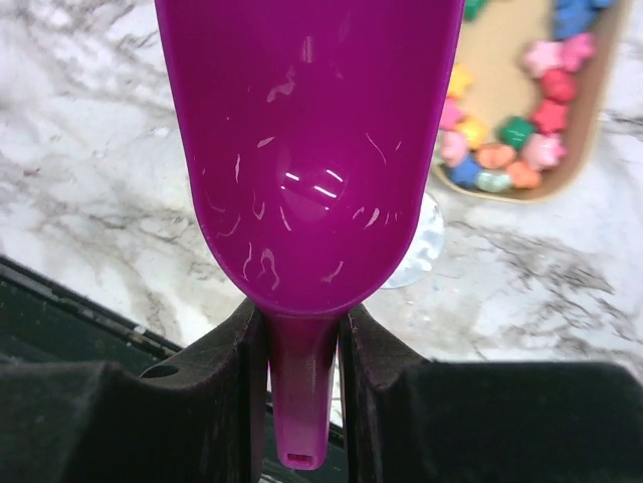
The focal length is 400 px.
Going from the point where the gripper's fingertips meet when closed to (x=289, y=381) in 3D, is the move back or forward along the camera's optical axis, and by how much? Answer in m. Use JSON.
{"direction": "back", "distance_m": 0.018}

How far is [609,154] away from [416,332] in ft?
0.629

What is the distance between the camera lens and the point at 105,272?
321 mm

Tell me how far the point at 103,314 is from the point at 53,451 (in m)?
0.345

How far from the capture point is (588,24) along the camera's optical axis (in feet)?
0.816

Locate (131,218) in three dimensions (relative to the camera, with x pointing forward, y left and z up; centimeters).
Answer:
(31.1, 15.4, 2.0)

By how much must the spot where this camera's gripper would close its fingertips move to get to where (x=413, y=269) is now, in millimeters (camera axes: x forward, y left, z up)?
(156, -74, 0)

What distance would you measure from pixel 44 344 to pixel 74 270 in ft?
0.252

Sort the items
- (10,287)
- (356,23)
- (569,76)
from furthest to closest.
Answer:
(10,287) → (569,76) → (356,23)

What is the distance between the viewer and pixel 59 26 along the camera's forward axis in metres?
0.284

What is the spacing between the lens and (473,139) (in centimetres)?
26.6

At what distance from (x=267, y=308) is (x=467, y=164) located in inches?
8.19

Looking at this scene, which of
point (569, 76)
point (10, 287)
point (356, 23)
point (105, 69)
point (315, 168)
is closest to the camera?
point (356, 23)

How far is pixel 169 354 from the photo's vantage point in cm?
33.5

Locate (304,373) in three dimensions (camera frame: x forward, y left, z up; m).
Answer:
(0.128, 0.006, -0.042)

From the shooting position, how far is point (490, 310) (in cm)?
30.9

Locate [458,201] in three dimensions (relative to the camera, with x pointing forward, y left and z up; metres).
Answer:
(0.293, -0.100, 0.032)

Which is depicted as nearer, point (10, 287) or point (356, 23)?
point (356, 23)

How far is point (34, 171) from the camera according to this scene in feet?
1.009

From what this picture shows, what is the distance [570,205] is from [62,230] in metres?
0.396

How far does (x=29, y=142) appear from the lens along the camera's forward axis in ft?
0.994

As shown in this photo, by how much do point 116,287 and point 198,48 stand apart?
0.947 feet

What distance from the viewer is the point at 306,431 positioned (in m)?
0.148

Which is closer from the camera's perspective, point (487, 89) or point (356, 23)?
point (356, 23)

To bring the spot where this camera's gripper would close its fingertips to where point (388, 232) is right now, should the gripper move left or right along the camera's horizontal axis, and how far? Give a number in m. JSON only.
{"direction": "right", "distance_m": 0.023}

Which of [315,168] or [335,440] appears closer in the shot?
[315,168]

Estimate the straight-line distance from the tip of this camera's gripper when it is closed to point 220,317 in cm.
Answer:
19.6
